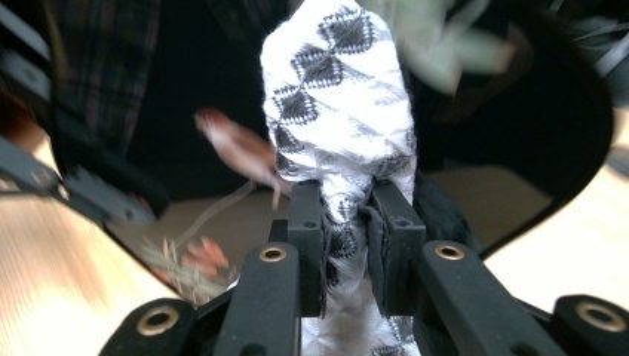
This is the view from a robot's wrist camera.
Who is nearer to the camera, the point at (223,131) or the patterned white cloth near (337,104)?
patterned white cloth near (337,104)
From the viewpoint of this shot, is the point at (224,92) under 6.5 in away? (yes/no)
yes
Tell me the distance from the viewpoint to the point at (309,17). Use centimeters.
7.3
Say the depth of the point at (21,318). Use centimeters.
23.2
